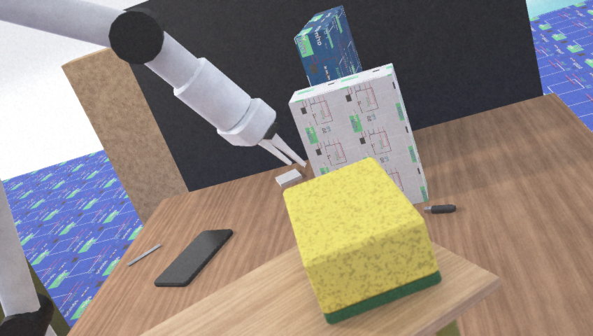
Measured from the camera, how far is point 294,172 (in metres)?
1.170

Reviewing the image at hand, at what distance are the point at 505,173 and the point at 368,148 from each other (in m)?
0.223

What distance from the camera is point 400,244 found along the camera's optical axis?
0.264 metres

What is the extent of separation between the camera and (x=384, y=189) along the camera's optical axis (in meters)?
0.301

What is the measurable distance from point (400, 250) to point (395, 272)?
1.2cm

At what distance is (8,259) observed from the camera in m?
0.708

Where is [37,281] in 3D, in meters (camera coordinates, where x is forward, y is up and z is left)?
(2.578, -0.520, 1.184)

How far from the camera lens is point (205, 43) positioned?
1314 mm

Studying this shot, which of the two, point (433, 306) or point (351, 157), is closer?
point (433, 306)

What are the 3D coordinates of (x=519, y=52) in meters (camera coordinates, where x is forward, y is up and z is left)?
(1.238, 0.253, -0.490)

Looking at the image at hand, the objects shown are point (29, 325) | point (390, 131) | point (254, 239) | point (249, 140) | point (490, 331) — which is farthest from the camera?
point (254, 239)

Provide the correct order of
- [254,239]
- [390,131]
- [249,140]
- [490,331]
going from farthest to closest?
[254,239], [390,131], [249,140], [490,331]

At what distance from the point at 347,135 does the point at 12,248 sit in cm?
48.7

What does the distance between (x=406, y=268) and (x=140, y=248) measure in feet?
3.034

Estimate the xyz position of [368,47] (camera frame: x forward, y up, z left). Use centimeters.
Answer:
(127.2, 27.2, -16.3)

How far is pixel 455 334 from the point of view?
0.892 feet

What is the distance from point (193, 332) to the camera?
31.0 cm

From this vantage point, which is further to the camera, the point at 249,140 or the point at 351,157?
the point at 351,157

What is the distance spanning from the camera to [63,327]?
104.89 inches

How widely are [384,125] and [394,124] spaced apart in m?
0.015

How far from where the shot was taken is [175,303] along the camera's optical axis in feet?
2.889

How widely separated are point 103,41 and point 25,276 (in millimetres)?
331

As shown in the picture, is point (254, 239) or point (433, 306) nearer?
point (433, 306)
